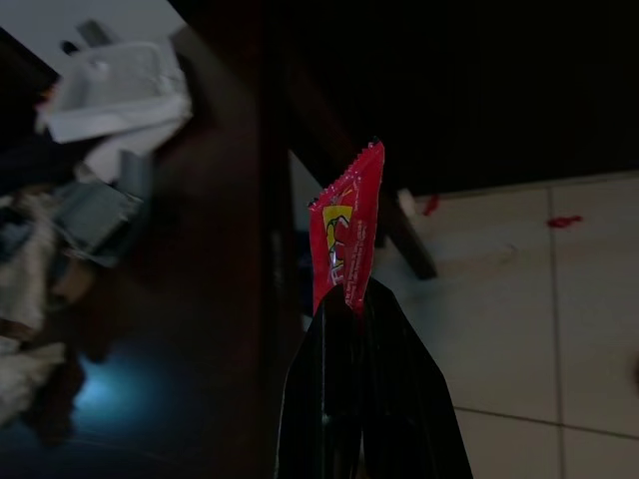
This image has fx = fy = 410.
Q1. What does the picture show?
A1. In a dim room, a black gripper holds a small red packet with yellow markings, with a dark surface holding clutter on the left and a pale tiled floor on the right.

Q2. how far between the red snack wrapper @ (346, 233) and pixel (69, 184)
Report lengths in centimetres.
A2. about 32.1 centimeters

Q3. Can you tell how far pixel (179, 106) is from the camera? Report lengths in centimetres.
A3. about 33.1 centimeters

Q4. Given pixel (87, 246) and the red snack wrapper @ (346, 233), return the one farther from the camera.
A4. pixel (87, 246)

Q5. Along the optical axis, what's the offset from pixel (65, 236) to pixel (532, 243)? Report lengths in centimetres.
A5. about 64.3 centimeters

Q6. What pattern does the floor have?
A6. The floor has pale tiles divided by thin dark lines.

